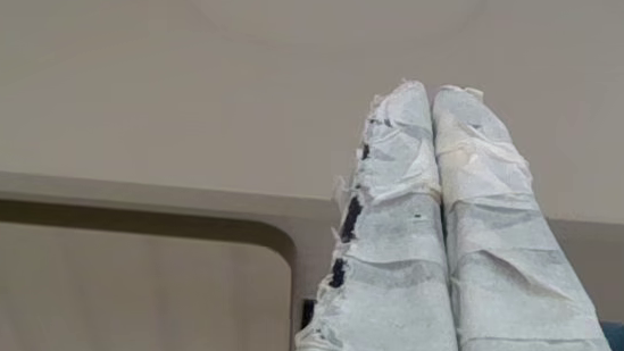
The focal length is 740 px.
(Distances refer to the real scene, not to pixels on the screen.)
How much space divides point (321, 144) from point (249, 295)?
9.4 cm

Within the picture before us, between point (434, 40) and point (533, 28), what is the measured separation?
7.2 centimetres

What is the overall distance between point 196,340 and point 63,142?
0.474 feet

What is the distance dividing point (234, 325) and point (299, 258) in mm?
64

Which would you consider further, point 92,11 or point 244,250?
point 92,11

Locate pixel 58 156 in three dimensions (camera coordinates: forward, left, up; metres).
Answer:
(0.357, 0.119, 0.010)

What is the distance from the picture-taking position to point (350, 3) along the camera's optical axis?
0.47 metres

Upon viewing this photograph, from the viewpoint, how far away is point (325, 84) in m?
0.41

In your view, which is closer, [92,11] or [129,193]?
[129,193]

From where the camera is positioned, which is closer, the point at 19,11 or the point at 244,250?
the point at 244,250

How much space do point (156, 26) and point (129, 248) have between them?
5.43 inches

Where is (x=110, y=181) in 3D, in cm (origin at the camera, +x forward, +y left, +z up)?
(34.9, 9.2, -0.2)

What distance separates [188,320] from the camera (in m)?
0.42

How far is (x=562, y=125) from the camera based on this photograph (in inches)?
15.62

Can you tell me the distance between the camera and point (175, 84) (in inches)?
15.79

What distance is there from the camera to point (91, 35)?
1.405 ft

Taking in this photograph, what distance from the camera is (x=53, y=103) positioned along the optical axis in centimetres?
38.4

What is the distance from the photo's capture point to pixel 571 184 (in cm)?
36.3

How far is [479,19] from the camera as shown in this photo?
46.8 cm

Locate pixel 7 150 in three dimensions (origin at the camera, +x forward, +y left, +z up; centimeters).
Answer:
(35.8, 14.3, 1.2)

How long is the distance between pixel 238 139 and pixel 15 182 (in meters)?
0.10
